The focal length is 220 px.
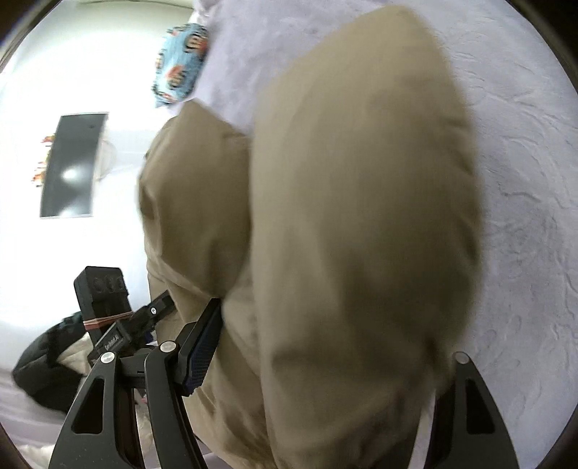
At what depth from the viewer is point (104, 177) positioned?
101.2 centimetres

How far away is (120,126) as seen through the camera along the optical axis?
3.345 feet

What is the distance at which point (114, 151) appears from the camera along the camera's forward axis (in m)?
1.028

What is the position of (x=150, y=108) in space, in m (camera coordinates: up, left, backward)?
(0.995, 0.990, -1.150)

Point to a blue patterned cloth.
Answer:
(181,62)

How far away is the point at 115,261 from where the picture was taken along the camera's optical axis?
42.20 inches

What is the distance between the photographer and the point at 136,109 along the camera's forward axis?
42.08 inches

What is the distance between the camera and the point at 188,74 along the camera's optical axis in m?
0.407

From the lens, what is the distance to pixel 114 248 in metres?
1.075

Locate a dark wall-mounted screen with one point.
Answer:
(70,165)

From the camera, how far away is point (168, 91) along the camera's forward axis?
1.559 feet
